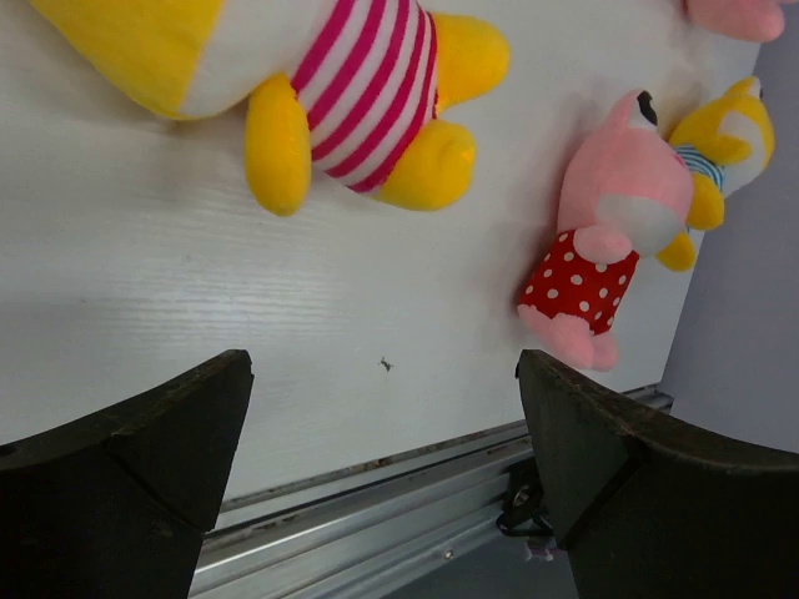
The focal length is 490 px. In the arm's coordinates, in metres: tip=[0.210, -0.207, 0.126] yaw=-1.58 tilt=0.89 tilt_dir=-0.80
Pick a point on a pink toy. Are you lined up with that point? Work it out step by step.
Pink toy: pixel (628, 187)
Going straight down, the gripper lands at: (227, 285)
Error right in the image: about 0.252 m
Error up in the image: about 0.036 m
Image right, in the arm's axes = (cos(yaw), sin(yaw)) = (cos(-1.58), sin(-1.58)) = (-0.009, -1.000)
Image up, in the arm's axes = (-sin(yaw), cos(yaw)) = (1.000, -0.009)
Move = error right * image right + error up * image up = 0.252 * (-0.009, -1.000) + 0.036 * (1.000, -0.009) = (0.034, -0.252) m
New position = tip + move = (0.210, -0.207) + (0.034, -0.252) = (0.244, -0.459) m
Length of the move = sqrt(0.034^2 + (-0.252)^2) = 0.254 m
Lined up (within 0.02 m)? 0.254 >= 0.02, so no
